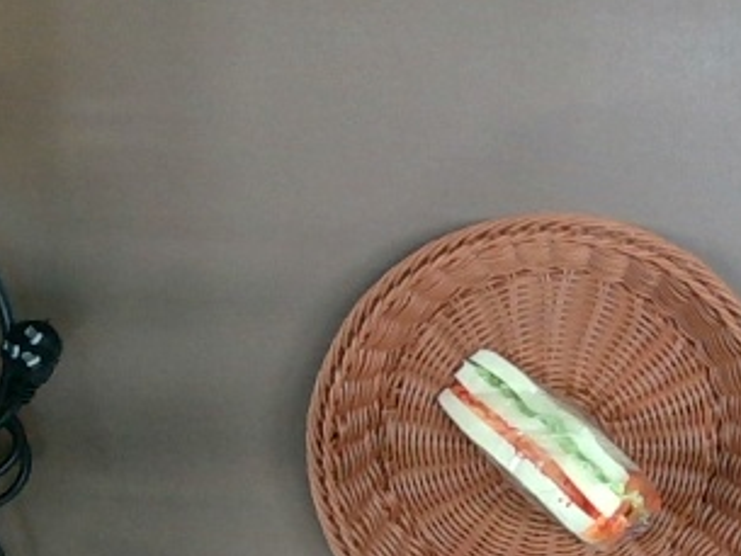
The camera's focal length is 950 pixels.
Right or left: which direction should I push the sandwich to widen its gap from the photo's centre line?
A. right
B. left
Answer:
A.
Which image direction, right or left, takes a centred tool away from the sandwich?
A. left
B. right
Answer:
A.
